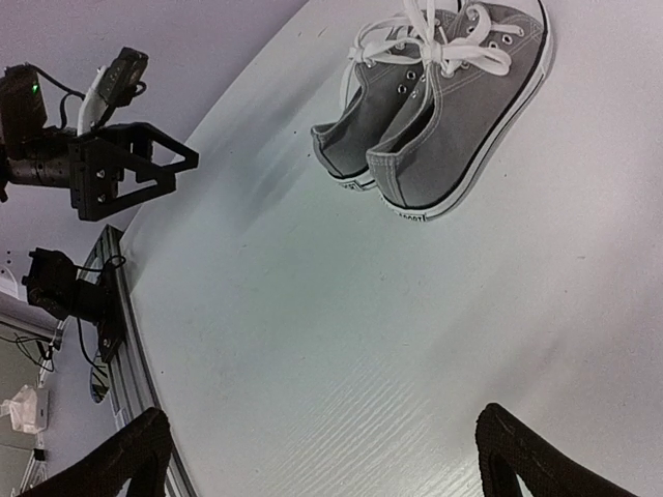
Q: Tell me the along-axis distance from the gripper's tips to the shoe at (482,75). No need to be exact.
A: 8 in
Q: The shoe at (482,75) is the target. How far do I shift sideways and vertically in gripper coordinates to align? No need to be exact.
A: 4 in right, 4 in up
